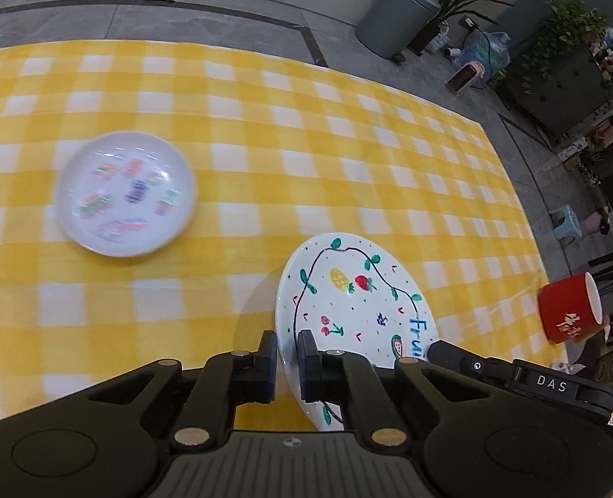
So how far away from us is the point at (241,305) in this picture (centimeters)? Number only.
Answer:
21.0
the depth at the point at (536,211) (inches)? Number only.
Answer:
62.8
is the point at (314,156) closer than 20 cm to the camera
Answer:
no
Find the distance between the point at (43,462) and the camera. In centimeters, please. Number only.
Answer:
3.8
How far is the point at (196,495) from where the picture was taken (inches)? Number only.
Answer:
1.6
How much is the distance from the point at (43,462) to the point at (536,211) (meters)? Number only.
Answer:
2.091
